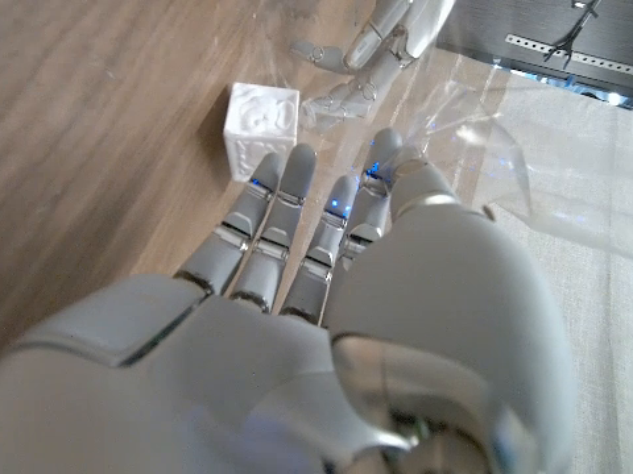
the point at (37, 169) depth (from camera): 0.13 metres
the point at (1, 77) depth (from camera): 0.11 metres
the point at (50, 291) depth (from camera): 0.15 metres
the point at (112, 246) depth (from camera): 0.18 metres
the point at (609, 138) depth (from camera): 0.83 metres
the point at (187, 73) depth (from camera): 0.20 metres
